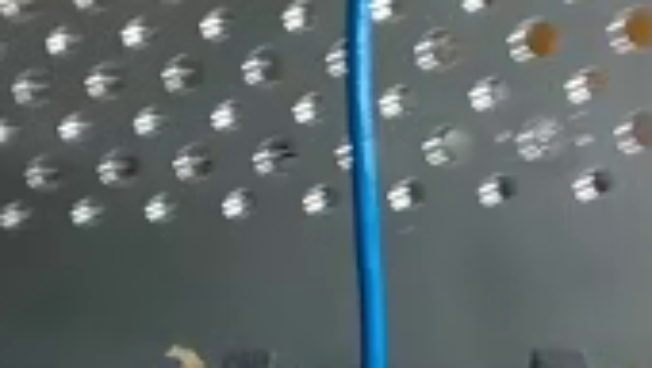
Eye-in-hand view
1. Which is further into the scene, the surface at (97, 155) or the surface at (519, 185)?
the surface at (97, 155)
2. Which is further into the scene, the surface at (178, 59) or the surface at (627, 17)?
the surface at (178, 59)
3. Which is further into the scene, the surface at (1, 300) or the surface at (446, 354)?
the surface at (1, 300)
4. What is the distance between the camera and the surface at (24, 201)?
approx. 0.281 metres
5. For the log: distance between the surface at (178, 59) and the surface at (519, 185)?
approx. 0.082 metres
